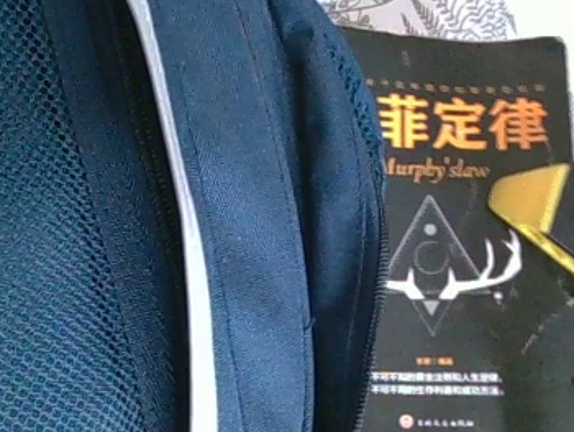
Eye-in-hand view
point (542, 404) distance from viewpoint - 30.8 cm
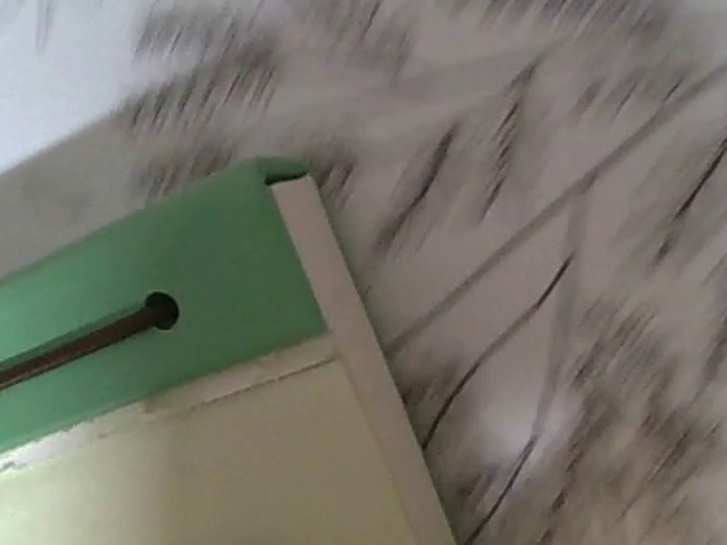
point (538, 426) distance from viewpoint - 9.0 cm
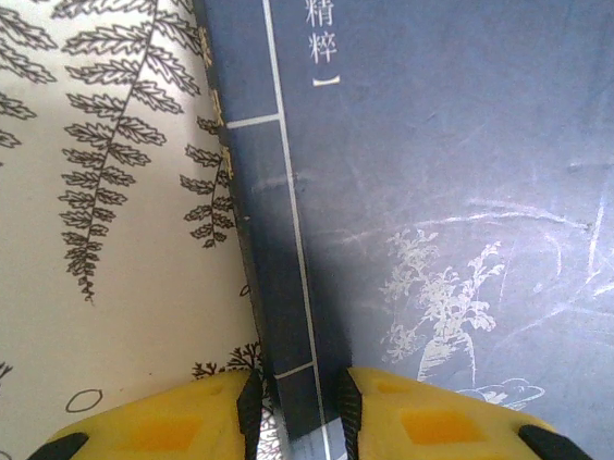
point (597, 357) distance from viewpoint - 14.9 cm
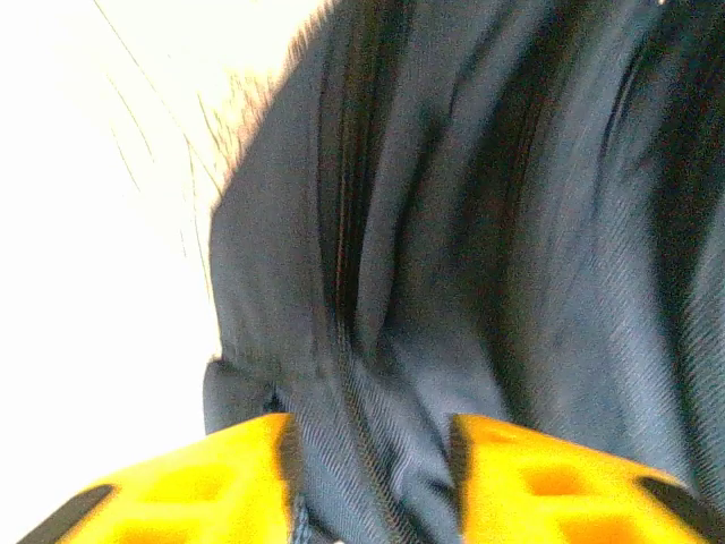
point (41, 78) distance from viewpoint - 11.8 cm
